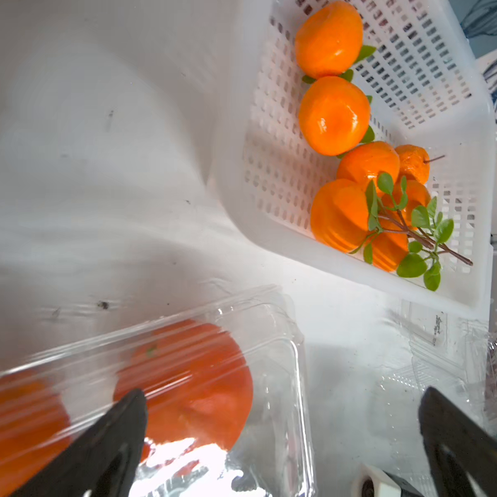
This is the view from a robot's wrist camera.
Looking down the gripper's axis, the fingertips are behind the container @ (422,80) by 12.3in.
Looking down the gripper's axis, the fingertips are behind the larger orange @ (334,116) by 7.8in.
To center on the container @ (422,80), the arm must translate right.
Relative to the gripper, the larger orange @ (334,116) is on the right.
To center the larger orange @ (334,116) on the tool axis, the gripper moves 1.8in right and 2.8in up.
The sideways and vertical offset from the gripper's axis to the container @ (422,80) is 6.6in right and 3.9in up.
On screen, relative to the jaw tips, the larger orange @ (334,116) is higher.
